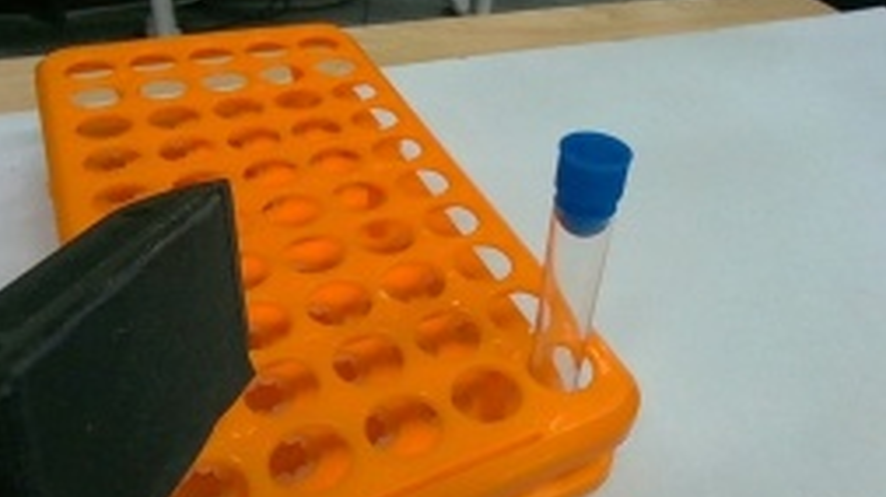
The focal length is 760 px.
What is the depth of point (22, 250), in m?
0.274
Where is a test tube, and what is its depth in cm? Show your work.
Pixel: (590, 152)
Opposite edges: (546, 254), (604, 266)
Apparent size = sqrt((604 - 546)**2 + (266 - 254)**2) = 59 px
True size ~ 1.4 cm
Distance from the camera = focal length * true size / apparent size = 760 * 1.4 / 59 = 18.0 cm
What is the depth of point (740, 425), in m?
0.258
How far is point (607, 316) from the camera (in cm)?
29.3
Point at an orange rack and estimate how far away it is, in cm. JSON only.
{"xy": [397, 449], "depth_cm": 18.1}
